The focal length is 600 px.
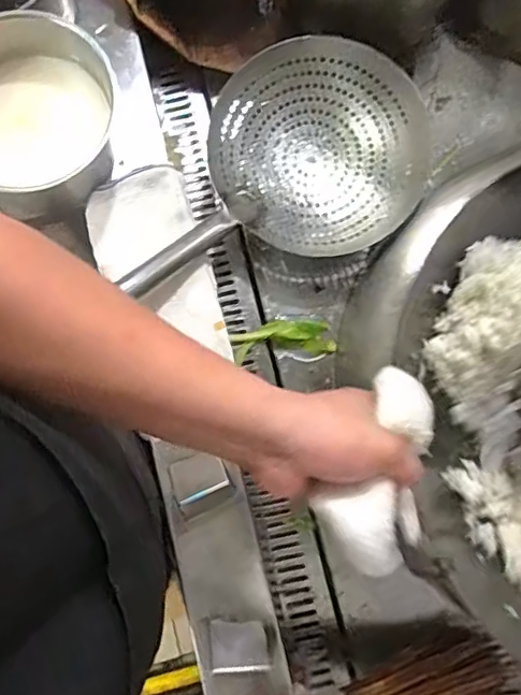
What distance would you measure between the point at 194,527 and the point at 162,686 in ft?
2.621

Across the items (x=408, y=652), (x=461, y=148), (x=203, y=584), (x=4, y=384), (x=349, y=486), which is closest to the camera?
(x=4, y=384)

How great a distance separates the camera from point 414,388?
1.473 feet

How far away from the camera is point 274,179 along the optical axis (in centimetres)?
70.7

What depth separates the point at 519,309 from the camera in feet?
1.815

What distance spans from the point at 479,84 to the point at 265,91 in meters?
0.276

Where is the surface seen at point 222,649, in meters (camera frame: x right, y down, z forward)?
(-0.037, 0.274, 0.585)

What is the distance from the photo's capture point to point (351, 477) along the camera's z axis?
39.7 centimetres

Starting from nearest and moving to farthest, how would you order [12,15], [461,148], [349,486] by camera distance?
[349,486] → [12,15] → [461,148]

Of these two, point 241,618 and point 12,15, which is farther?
point 241,618

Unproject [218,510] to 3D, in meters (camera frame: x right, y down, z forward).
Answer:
(-0.044, 0.159, 0.612)

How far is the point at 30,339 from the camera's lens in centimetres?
32.0

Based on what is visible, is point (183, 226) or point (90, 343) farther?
point (183, 226)

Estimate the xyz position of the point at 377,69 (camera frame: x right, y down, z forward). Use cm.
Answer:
(12.9, -30.8, 65.7)

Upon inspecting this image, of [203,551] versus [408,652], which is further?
[408,652]

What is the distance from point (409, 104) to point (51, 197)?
16.05 inches

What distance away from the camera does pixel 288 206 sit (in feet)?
2.307

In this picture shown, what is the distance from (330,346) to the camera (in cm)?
70.9

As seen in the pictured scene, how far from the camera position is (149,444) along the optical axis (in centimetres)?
61.8

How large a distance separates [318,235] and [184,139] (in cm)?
20.8

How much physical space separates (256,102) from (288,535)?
0.491 m

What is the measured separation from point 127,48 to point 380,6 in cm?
28.3

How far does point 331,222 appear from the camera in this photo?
27.46 inches
